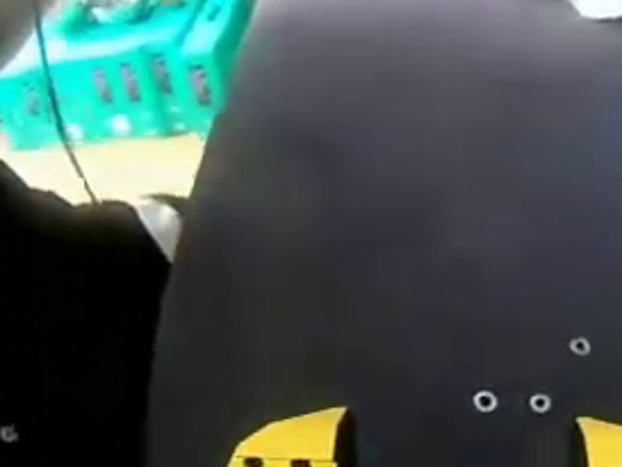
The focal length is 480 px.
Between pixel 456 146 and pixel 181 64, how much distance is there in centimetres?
108.3

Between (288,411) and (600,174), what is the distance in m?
0.221

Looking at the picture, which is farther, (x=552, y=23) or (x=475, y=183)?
(x=552, y=23)

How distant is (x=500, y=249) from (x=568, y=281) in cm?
3.9

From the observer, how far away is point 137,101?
1307mm

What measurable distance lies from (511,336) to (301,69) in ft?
0.772

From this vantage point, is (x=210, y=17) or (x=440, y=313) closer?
(x=440, y=313)

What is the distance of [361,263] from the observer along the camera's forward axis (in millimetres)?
238

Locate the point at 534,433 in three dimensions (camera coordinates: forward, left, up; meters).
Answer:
(0.176, -0.087, -0.087)

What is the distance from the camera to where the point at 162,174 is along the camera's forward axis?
1.336 m

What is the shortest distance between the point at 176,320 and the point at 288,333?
58 millimetres

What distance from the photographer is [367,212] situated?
256mm

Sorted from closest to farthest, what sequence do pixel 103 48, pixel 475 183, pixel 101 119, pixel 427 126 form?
pixel 475 183 < pixel 427 126 < pixel 103 48 < pixel 101 119

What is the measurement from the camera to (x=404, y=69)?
12.88 inches

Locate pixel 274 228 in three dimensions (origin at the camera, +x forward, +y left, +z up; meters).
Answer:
(0.257, 0.020, 0.002)

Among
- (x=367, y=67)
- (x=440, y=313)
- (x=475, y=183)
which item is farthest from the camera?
(x=367, y=67)

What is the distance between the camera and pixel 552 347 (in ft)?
0.644

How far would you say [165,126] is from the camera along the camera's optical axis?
4.485 feet

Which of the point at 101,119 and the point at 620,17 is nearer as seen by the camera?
the point at 620,17

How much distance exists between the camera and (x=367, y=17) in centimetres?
37.5

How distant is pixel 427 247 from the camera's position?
23.8 cm

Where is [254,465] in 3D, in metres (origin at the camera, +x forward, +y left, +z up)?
(0.087, 0.014, -0.045)

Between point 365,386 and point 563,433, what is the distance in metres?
0.088
